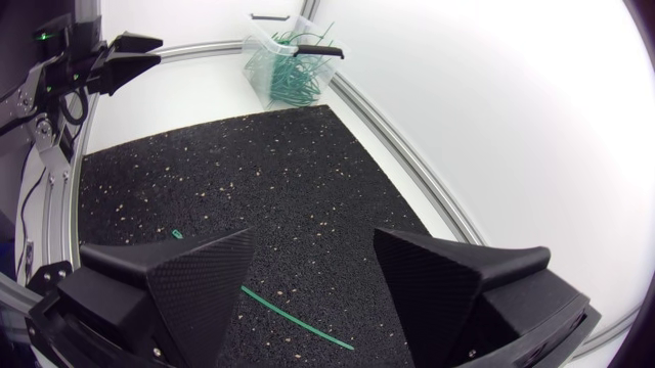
Distance of the surface at (256,316) from the lens? Roughly 9.7 in from the viewpoint.
please estimate depth for the surface at (489,210) About 15.9 in from the camera.
Does the surface at (347,67) lie farther from the camera than the surface at (395,157)? Answer yes or no. Yes.
Give the depth of the surface at (250,138) relative to the camera. Roughly 17.0 in from the viewpoint.
Camera-to-surface at (148,98) range? Close to 17.2 in.
How distant is the surface at (395,157) from the surface at (347,67)? Estimated: 12.6 in.
What depth does the camera see the surface at (389,162) at? 20.9 in.
Between the surface at (389,162) and the surface at (489,210), what's the distance? Just about 10.5 in.
